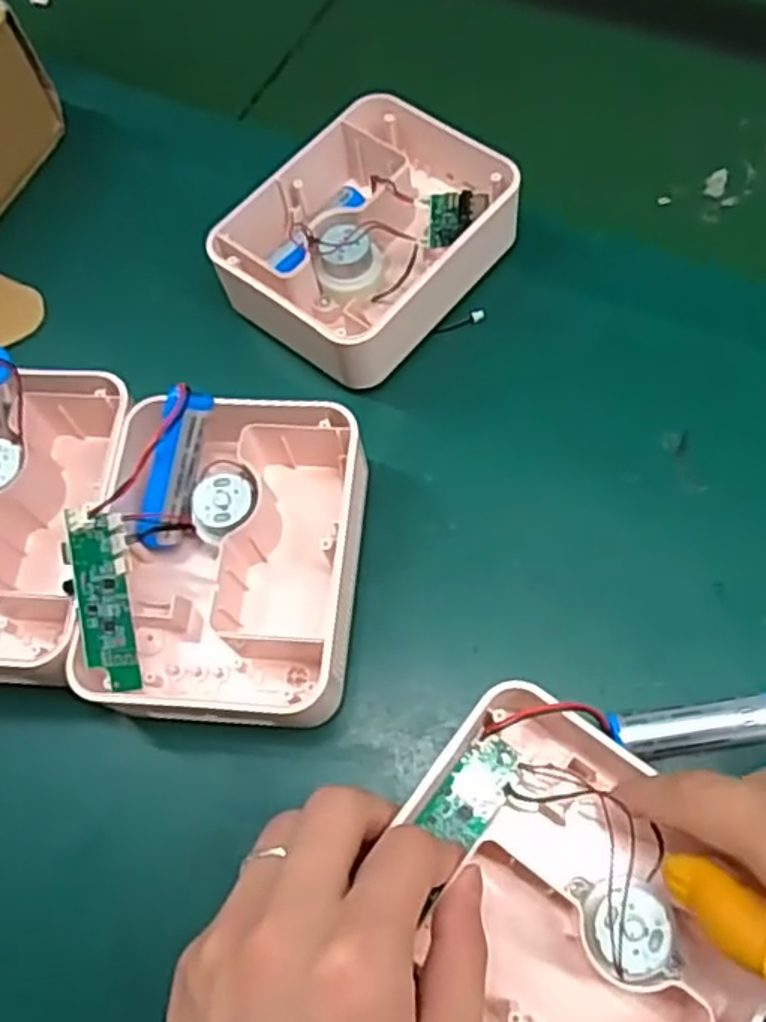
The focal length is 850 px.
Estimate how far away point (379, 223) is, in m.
0.392
